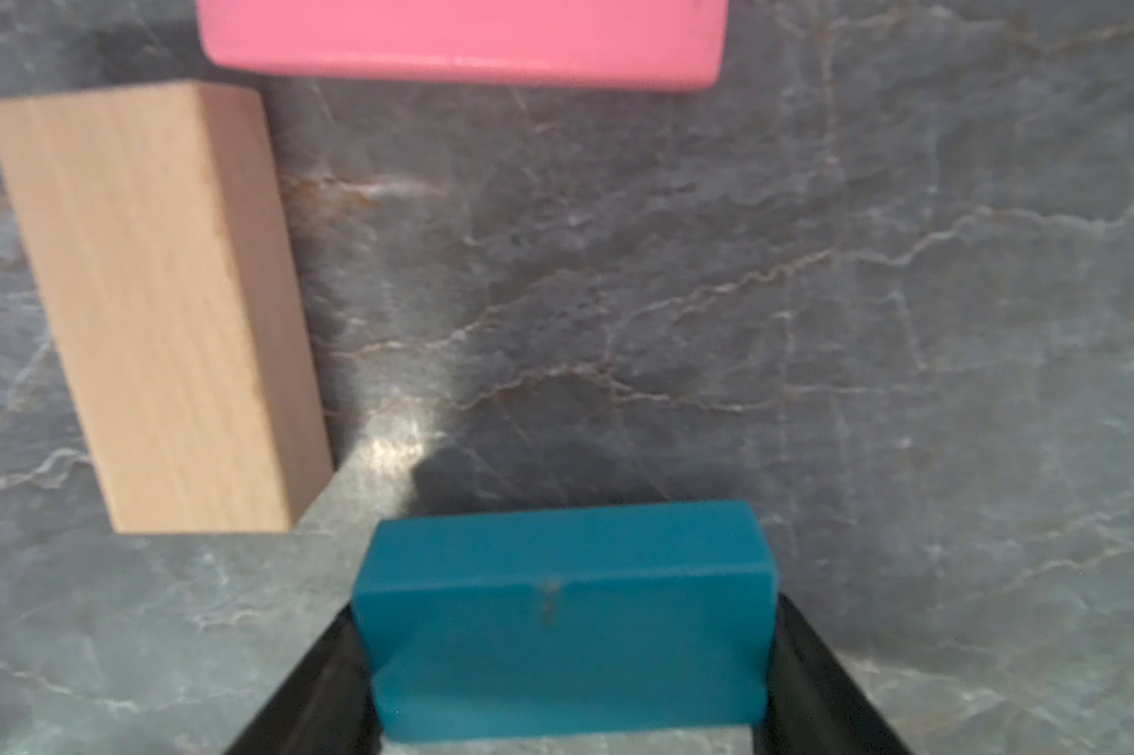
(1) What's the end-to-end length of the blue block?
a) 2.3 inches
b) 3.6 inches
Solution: a
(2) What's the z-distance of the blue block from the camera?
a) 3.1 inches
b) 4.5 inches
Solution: a
